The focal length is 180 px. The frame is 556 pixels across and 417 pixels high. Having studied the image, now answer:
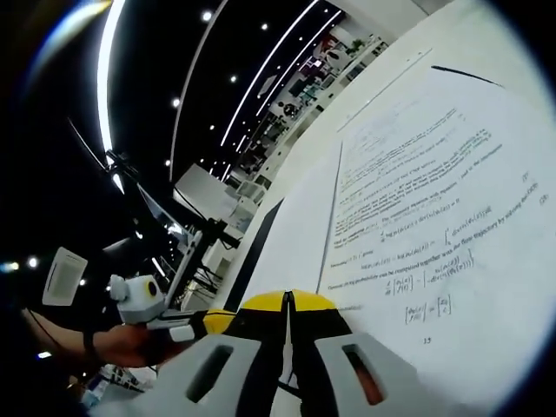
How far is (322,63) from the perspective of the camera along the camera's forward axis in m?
3.564

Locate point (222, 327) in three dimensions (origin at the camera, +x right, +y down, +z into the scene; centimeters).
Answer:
(-6.9, 12.7, 16.6)

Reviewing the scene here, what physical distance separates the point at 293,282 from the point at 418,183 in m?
0.127

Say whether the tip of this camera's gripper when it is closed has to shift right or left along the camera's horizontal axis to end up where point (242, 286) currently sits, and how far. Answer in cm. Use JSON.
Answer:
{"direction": "left", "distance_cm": 7.8}

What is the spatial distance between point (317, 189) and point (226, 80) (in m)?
4.529

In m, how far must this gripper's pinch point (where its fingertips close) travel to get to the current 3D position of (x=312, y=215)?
0.106

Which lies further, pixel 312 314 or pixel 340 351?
pixel 312 314

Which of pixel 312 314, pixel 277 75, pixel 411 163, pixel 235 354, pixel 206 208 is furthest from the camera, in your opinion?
pixel 277 75

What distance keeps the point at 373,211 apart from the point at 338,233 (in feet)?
0.114

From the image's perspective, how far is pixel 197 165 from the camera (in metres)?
4.657

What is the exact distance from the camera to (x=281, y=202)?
40.5 cm

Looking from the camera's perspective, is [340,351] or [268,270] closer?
[340,351]

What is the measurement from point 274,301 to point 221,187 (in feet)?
15.731

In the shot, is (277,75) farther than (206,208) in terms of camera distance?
Yes

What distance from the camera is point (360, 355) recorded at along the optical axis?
0.153 feet

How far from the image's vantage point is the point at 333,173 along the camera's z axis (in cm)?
22.8

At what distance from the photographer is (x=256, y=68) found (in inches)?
147.49

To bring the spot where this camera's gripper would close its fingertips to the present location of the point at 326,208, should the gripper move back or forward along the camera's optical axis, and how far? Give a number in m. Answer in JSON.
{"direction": "forward", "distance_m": 0.062}

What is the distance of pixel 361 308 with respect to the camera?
0.077 meters

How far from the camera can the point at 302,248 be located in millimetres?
179

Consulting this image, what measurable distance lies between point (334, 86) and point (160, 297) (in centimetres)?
236.4

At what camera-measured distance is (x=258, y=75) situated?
395.1 cm

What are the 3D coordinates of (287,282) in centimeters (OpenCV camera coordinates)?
(0.2, 6.6, 16.4)

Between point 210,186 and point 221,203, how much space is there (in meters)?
0.603

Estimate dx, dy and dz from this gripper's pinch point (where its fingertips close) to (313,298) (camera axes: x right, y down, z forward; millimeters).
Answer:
(12, -12, -29)

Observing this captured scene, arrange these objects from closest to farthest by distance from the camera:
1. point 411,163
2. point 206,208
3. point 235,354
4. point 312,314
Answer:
1. point 235,354
2. point 312,314
3. point 411,163
4. point 206,208

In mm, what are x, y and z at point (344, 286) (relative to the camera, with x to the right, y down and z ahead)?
(35, 44, 99)
